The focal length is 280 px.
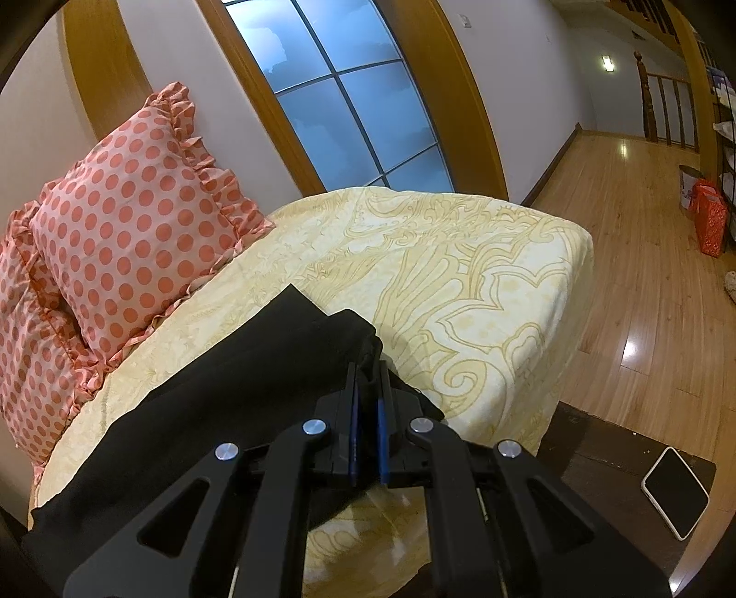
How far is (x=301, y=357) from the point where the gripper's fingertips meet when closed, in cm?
4.3

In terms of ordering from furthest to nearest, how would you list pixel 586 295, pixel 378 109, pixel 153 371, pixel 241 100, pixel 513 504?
pixel 378 109 > pixel 241 100 > pixel 153 371 > pixel 586 295 > pixel 513 504

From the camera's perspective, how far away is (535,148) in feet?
5.00

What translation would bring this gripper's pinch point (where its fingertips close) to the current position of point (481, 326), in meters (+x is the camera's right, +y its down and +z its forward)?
(0.056, -0.023, 0.004)

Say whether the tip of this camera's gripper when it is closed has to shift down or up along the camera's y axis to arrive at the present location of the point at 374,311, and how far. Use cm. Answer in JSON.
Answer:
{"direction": "up", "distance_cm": 2.9}

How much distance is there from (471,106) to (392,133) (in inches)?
16.44

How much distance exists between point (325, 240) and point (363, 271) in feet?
0.32

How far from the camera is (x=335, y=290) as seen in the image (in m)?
0.22

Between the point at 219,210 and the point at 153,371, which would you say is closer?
the point at 153,371

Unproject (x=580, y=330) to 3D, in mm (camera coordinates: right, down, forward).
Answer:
(145, 21, 151)

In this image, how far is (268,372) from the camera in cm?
15.0

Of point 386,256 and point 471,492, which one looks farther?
point 386,256

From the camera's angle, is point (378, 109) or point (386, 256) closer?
point (386, 256)

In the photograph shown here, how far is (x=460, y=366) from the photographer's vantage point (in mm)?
122

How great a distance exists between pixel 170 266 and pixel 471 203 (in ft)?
1.41

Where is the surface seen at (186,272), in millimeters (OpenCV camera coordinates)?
(-287, -43, 390)

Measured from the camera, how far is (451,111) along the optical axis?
1.14 meters

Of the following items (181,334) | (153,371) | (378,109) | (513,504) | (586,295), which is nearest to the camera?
(513,504)

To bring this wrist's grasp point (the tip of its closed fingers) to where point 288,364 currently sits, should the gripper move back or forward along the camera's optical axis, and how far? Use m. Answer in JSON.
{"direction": "forward", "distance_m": 0.021}

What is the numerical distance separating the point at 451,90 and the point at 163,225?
1341 millimetres

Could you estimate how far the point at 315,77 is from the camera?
86.4cm

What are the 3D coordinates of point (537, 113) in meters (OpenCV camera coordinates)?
(1.260, -1.360, 1.475)

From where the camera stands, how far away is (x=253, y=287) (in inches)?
11.49

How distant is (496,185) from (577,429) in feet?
4.44

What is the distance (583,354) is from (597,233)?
0.83m

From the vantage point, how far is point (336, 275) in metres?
0.23

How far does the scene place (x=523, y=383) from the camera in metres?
0.11
